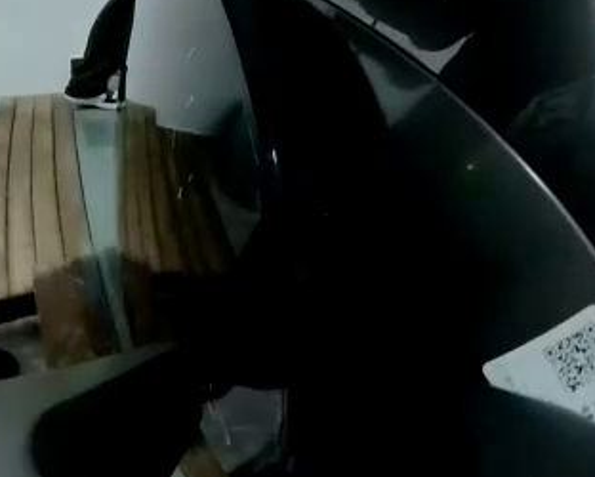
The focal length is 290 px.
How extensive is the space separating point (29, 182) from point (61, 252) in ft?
1.067

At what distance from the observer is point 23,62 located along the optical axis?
0.760 meters

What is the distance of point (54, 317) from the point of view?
0.531 meters

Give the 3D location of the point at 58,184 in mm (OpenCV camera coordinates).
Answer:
(-828, -172, 783)

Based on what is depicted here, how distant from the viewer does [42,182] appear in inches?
29.71

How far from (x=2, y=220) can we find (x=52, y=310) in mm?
411

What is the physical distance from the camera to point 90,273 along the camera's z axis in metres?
0.638

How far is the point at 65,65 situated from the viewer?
0.903 meters

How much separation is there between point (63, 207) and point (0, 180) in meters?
0.274

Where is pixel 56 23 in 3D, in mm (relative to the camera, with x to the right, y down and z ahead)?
(-980, -878, 737)

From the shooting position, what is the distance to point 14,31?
640mm

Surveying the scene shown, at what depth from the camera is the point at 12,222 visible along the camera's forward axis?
63.8 centimetres

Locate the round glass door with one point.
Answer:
(405, 187)

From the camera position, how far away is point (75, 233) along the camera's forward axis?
741mm
